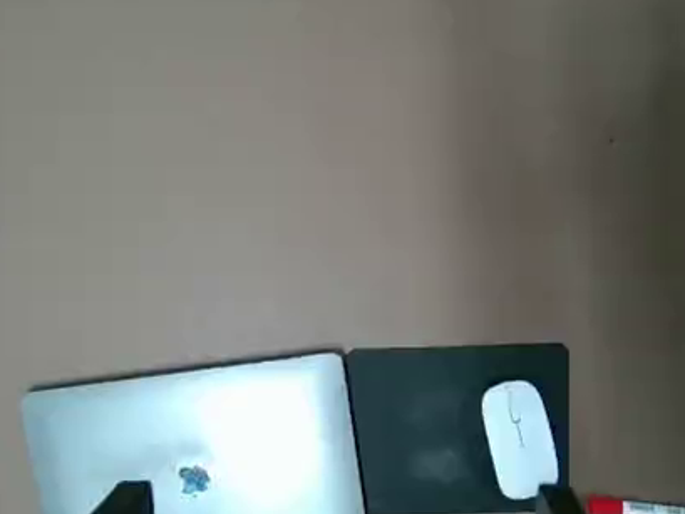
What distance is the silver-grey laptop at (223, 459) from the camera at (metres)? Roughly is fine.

0.61 metres

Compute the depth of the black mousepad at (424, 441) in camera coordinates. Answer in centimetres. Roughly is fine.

60 centimetres

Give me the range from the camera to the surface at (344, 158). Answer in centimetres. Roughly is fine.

60 centimetres

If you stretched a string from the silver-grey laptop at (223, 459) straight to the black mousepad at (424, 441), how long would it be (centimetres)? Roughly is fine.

19 centimetres

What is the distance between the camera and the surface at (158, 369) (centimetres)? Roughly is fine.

62 centimetres

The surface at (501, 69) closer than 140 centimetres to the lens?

yes

